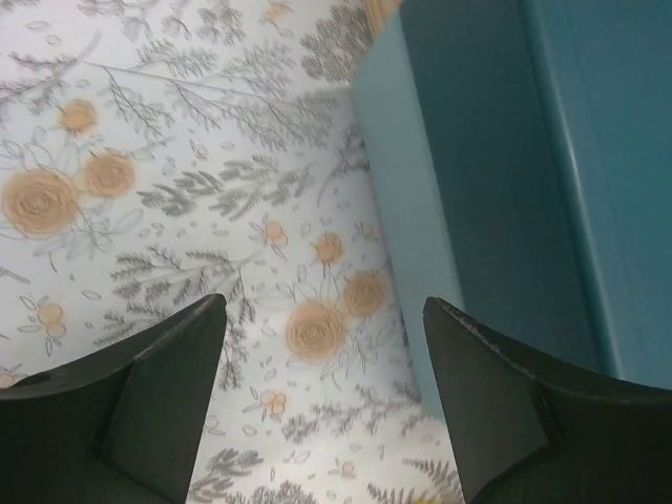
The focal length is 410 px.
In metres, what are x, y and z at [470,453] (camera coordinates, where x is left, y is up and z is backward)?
(-0.035, -0.049, -0.101)

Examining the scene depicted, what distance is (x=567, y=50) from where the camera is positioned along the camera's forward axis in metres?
0.135

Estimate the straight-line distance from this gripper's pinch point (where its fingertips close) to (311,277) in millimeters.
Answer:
122

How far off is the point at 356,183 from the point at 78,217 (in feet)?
0.571

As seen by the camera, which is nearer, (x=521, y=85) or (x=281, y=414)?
(x=521, y=85)

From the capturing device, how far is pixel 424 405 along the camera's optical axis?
277 millimetres

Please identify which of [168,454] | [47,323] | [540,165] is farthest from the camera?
[47,323]

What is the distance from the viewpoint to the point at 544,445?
2.64 inches

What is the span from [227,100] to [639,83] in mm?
217

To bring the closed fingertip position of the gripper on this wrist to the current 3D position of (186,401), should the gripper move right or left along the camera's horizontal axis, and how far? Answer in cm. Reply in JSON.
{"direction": "left", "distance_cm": 3.6}

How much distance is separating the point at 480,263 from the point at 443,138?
5.7 cm

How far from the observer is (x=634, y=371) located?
13.3 centimetres

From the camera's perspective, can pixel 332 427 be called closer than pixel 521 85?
No

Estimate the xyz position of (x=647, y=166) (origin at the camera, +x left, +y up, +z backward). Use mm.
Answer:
(-110, 31, -140)

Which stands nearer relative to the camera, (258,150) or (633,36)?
(633,36)

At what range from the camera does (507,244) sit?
0.512ft

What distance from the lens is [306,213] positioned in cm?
27.3

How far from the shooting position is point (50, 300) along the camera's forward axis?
9.24 inches

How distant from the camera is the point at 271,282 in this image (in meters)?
0.265

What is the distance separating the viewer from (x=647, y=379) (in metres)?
0.133

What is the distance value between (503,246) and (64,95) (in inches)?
10.14

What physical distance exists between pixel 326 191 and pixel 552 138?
16.3 centimetres

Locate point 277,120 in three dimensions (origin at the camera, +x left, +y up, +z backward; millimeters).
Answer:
(33, 90, -272)

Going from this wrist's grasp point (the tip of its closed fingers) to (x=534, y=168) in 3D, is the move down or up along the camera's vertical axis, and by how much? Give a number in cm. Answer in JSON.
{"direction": "up", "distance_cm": 4.8}

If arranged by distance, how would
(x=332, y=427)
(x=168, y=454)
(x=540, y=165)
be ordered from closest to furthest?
1. (x=168, y=454)
2. (x=540, y=165)
3. (x=332, y=427)

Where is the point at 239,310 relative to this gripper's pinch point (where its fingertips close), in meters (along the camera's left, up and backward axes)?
(0.054, -0.016, -0.110)

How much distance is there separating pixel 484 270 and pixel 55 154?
0.804 feet
